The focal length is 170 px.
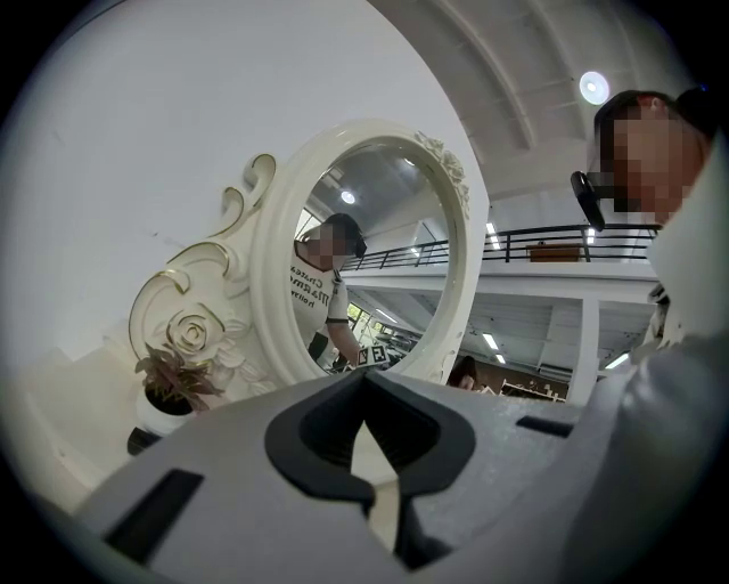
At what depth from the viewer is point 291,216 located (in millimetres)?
192

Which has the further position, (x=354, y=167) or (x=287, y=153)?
(x=354, y=167)

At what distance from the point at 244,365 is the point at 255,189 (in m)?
0.219

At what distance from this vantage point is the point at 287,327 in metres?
0.195

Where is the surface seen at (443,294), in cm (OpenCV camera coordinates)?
(24.0, 2.5, 49.1)

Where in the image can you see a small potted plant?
[175, 383]

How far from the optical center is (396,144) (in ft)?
1.051

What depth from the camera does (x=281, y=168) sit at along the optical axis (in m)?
0.180

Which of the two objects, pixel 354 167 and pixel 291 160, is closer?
pixel 291 160

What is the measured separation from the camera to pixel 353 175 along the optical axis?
291mm

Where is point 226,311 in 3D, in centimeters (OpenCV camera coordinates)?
(-15.8, 2.9, 16.4)

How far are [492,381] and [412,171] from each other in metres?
7.128

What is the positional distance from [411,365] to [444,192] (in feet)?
1.663

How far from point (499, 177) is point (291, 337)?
5.110m

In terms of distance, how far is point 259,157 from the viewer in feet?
0.538

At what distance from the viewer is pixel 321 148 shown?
8.18 inches

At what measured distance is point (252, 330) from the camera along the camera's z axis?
18.2 cm

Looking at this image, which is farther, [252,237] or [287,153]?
[287,153]

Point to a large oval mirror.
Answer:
[375,251]
